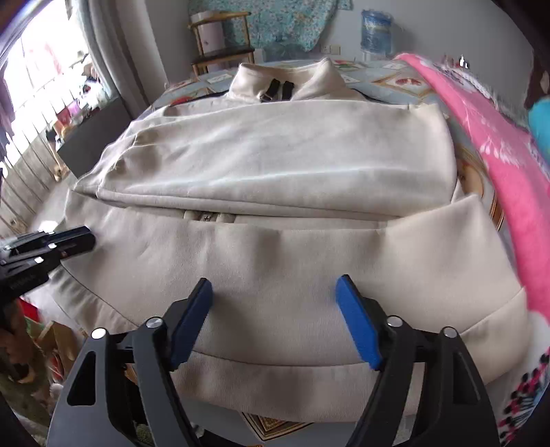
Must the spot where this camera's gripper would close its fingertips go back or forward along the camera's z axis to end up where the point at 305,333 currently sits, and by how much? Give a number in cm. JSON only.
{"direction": "back", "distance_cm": 2.7}

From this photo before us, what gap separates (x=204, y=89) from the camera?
1.250ft

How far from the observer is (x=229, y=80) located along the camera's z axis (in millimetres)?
396

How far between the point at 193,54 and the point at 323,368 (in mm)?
2092

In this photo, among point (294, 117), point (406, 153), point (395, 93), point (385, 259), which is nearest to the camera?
point (385, 259)

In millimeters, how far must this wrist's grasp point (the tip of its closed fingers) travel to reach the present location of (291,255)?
22

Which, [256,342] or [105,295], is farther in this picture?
[105,295]

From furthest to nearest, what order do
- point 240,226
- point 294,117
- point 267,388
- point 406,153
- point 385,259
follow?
point 294,117, point 406,153, point 240,226, point 385,259, point 267,388

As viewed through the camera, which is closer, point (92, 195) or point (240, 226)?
point (240, 226)

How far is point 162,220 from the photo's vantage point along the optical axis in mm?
156

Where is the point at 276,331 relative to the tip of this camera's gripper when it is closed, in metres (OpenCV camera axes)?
(0.001, 0.020, -0.024)

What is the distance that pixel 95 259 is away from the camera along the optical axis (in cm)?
14.7

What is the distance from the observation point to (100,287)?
5.21 inches

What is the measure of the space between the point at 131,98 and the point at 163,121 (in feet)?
4.575

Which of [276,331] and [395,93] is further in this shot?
[395,93]

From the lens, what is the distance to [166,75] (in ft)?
3.817

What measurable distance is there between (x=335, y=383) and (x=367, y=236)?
0.094 m

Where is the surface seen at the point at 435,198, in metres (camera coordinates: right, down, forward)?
(0.126, -0.023, 0.127)

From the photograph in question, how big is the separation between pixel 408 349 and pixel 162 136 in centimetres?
31.8

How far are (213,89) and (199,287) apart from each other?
43.1 cm

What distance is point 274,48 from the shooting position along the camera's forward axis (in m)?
1.242

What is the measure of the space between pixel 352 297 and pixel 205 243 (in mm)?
100

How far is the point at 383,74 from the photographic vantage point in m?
0.352

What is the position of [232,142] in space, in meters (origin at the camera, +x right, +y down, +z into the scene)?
(-0.043, -0.090, 0.210)

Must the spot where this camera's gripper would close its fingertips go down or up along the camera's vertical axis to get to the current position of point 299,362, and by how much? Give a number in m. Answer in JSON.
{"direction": "down", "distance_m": 0.033}

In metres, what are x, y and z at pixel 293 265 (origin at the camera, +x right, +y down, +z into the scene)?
(0.013, 0.023, 0.127)

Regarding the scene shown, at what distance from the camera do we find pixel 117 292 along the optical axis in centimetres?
12.9
